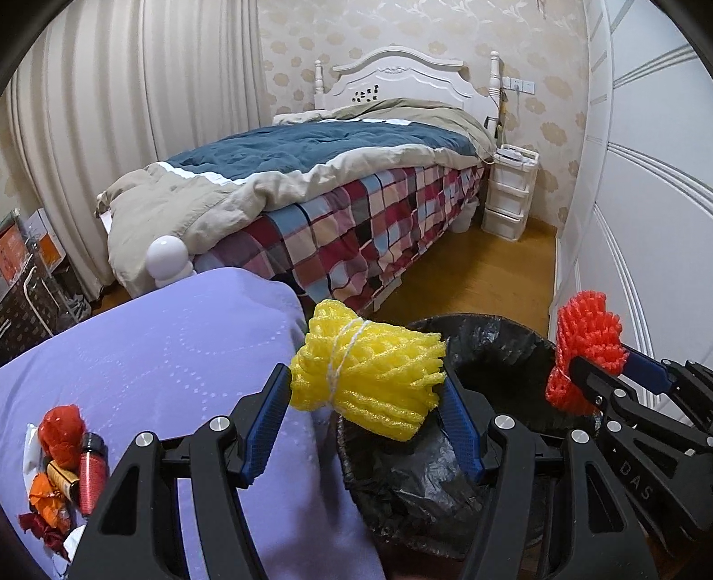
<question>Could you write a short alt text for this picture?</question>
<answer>Robot grippers hold bundles of foam netting beside a lined bin and a cloth-covered table in a bedroom.</answer>
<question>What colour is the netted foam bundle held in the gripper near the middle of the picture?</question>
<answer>The netted foam bundle is yellow.</answer>
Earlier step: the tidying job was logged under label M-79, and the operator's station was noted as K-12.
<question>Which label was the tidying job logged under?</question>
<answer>Label M-79</answer>
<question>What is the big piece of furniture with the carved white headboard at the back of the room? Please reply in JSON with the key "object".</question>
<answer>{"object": "bed"}</answer>
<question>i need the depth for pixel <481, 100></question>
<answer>It's roughly 1376 mm from the lens.</answer>
